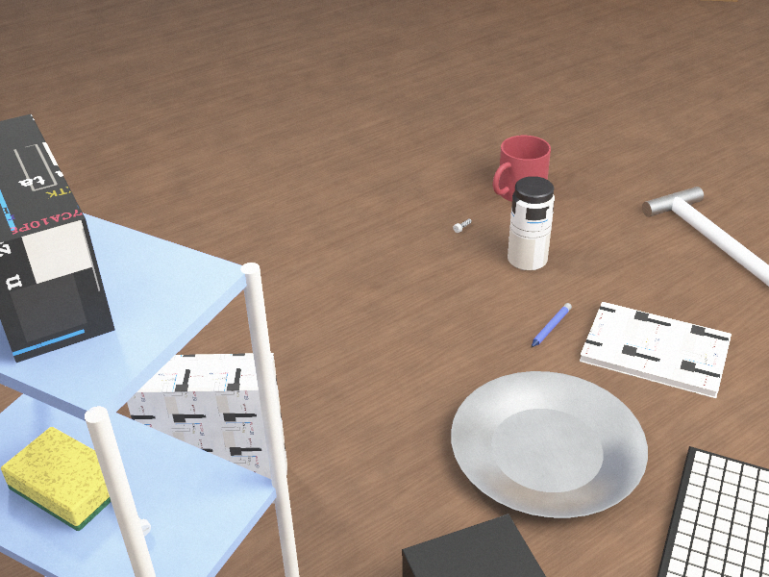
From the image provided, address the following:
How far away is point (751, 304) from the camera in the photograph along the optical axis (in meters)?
1.392

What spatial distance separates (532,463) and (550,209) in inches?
16.70

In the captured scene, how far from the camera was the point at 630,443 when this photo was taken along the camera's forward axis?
45.61 inches

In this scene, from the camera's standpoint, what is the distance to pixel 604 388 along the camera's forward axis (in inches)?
49.56

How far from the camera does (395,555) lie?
1055 millimetres

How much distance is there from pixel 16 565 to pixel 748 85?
167.4cm

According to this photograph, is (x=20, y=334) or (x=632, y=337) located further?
(x=632, y=337)

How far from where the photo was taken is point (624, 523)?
3.554ft

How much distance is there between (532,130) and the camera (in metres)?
1.822

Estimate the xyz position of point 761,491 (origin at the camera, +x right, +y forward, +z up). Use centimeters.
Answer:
(44.8, 109.5, -24.1)

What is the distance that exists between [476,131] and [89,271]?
1328 mm

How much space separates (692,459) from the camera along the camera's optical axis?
1.140 m

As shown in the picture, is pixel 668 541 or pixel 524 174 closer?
pixel 668 541

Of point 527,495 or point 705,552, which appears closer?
point 705,552

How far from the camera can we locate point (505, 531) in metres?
0.994

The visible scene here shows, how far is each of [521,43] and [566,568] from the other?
1421mm

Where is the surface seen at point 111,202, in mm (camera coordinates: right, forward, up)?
(-487, 1645, 154)
